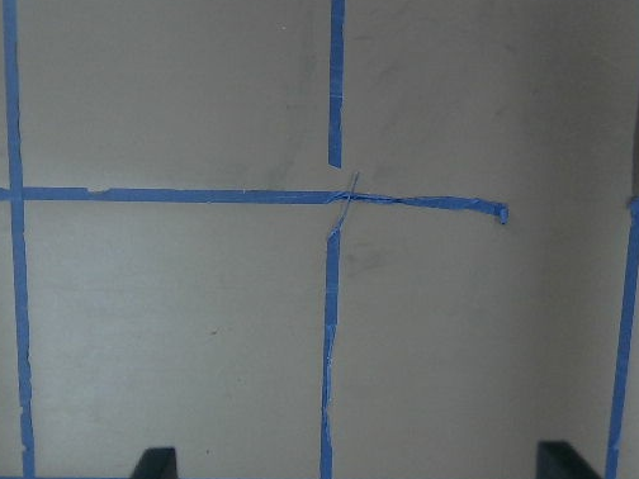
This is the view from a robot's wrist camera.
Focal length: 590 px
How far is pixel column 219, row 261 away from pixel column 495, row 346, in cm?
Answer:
I get 22.9 cm.
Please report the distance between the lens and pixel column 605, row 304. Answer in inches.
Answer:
Around 18.6 in.
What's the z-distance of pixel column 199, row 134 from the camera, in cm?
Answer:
I'd estimate 44.5 cm.
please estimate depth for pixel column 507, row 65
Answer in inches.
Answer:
Roughly 17.5 in from the viewpoint.
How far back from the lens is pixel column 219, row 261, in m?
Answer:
Roughly 0.458 m from the viewpoint.
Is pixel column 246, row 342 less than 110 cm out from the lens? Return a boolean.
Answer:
true
